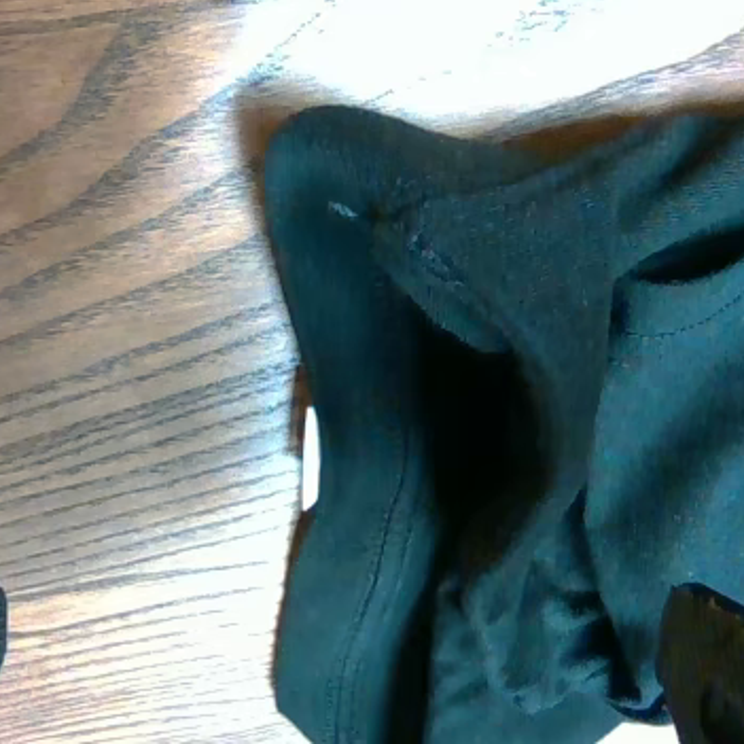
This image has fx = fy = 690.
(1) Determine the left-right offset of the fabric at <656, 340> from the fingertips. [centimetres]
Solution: 6.6 centimeters to the right
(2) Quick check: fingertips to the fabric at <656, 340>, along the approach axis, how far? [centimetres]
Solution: 5.8 centimeters
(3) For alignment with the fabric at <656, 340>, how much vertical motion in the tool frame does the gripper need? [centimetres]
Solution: 1.5 centimeters up
